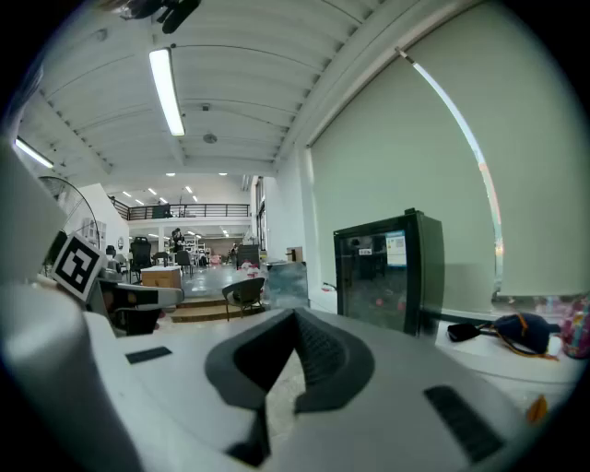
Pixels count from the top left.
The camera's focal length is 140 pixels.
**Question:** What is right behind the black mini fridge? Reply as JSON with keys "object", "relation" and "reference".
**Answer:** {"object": "pale green window blind", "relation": "behind", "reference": "black mini fridge"}

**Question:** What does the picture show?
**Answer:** A fisheye view from a gripper with dark jaws looks across a bright, high-ceilinged workspace with chairs, desks, a railed upper level and large pale blinds.

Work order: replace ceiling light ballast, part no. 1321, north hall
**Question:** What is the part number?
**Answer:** Part no. 1321

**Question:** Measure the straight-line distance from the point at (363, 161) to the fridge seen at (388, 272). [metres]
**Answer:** Looks like 1.16 m.

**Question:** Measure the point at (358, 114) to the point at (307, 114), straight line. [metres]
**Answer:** About 0.77 m, straight-line.

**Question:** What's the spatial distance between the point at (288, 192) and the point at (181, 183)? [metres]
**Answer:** Approximately 4.71 m.

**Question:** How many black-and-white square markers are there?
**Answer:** One marker

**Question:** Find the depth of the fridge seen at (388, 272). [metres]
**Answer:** 0.41 m.

